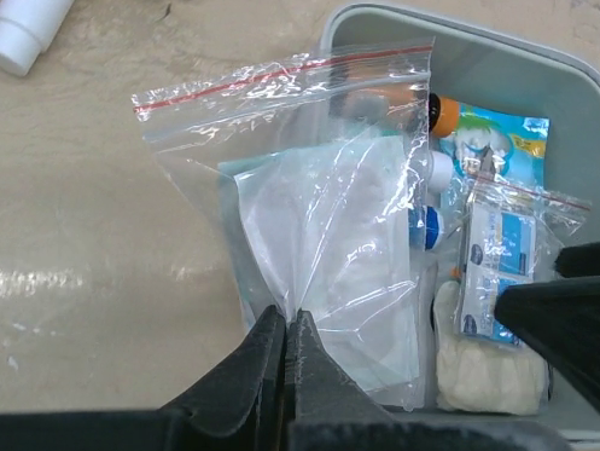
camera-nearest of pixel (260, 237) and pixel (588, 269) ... pixel (260, 237)
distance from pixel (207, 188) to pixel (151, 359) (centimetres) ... 16.8
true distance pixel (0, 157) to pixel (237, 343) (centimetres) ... 18.1
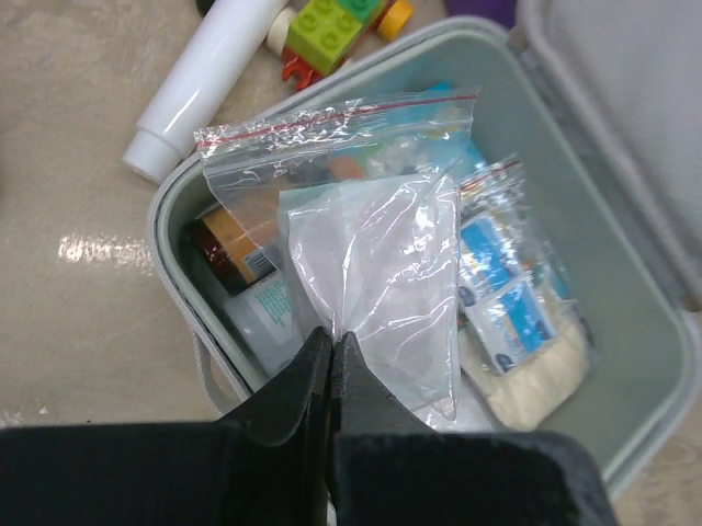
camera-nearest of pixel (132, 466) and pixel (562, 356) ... pixel (132, 466)
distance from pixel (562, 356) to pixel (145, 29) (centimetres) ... 33.7
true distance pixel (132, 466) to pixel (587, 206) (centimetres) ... 27.5
